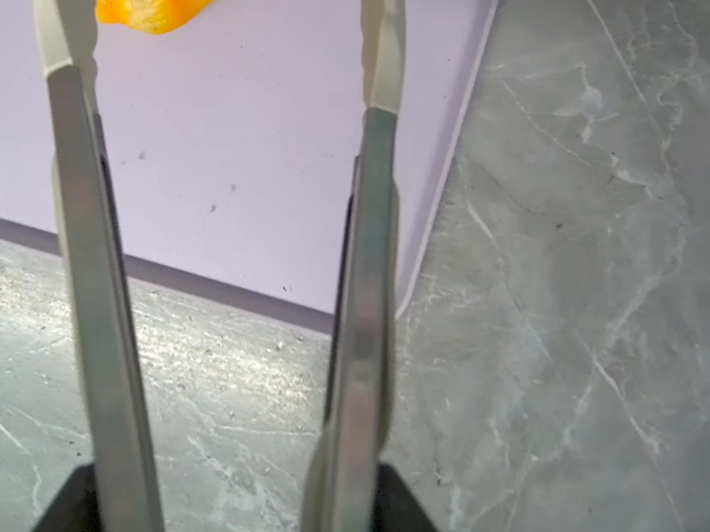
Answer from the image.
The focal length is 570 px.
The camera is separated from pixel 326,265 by 31.0 cm.
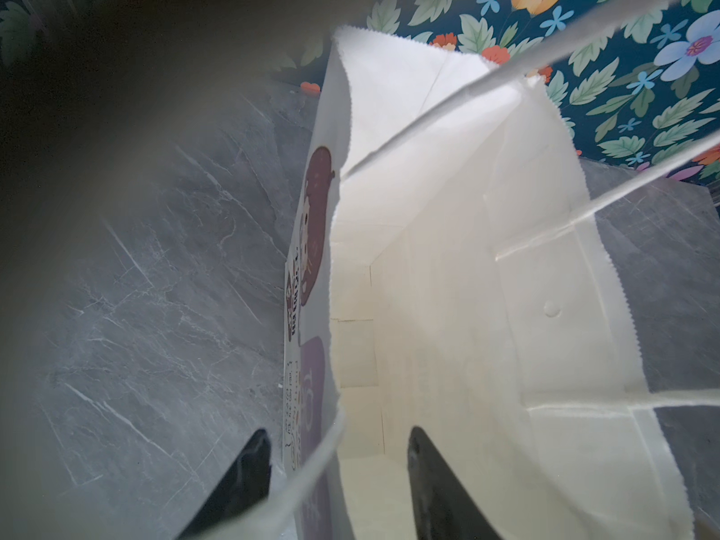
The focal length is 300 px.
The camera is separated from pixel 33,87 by 36.5 cm.
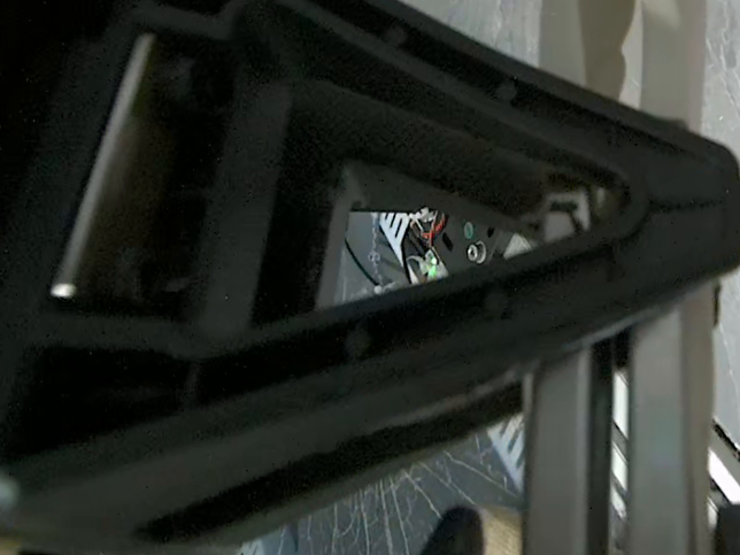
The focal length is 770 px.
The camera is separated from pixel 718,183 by 9.0 cm.
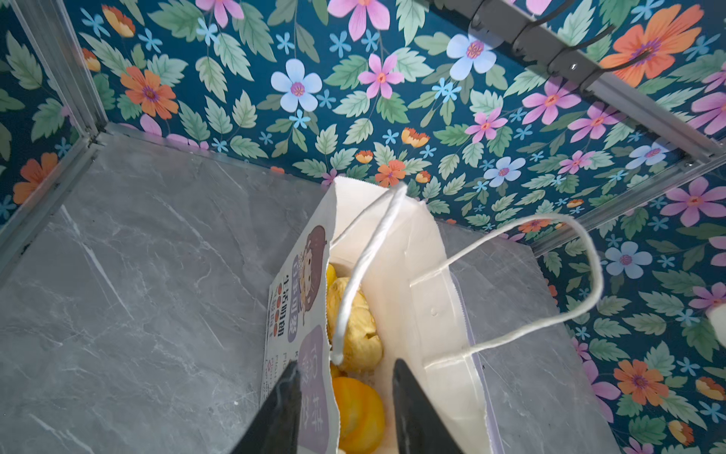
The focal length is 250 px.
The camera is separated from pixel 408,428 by 7.1 cm.
